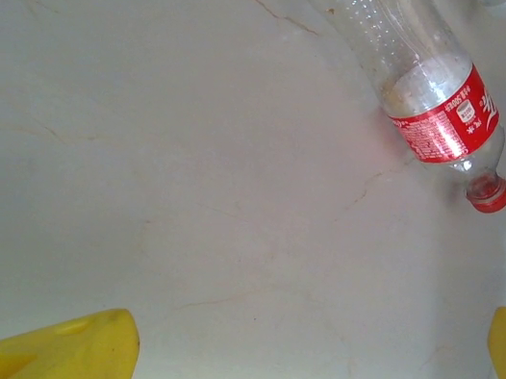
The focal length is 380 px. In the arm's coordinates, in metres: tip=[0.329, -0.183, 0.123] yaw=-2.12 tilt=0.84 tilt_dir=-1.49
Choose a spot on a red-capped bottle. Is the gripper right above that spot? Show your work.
Red-capped bottle: pixel (421, 91)
Spot straight below the gripper: (158, 266)
Offset right in the image: about 0.138 m
Offset up in the image: about 0.091 m
Image right, in the arm's axes = (cos(yaw), sin(yaw)) = (cos(-2.12), sin(-2.12)) = (-0.522, -0.853)
Image up, in the arm's axes = (-sin(yaw), cos(yaw)) = (0.853, -0.522)
Move = offset right * image right + offset up * image up = 0.138 * (-0.522, -0.853) + 0.091 * (0.853, -0.522) = (0.006, -0.165) m
Goal = tip + move = (0.329, -0.183) + (0.006, -0.165) = (0.335, -0.348) m
Length of the move = sqrt(0.006^2 + (-0.165)^2) = 0.165 m
Lined up (within 0.02 m)? 0.165 >= 0.02, so no
